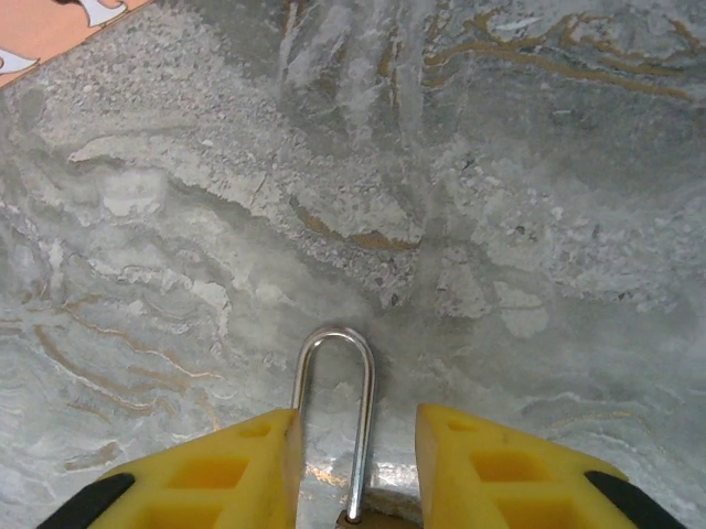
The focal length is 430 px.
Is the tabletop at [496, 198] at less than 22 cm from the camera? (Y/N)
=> Y.
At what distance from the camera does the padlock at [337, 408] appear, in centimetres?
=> 12.7 cm.
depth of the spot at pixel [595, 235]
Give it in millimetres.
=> 110 mm.
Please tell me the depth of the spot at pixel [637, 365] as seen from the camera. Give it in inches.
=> 4.3 in.
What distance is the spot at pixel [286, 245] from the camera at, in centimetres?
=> 12.9 cm.
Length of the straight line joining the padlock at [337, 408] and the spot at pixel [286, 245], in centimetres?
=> 5.1 cm.
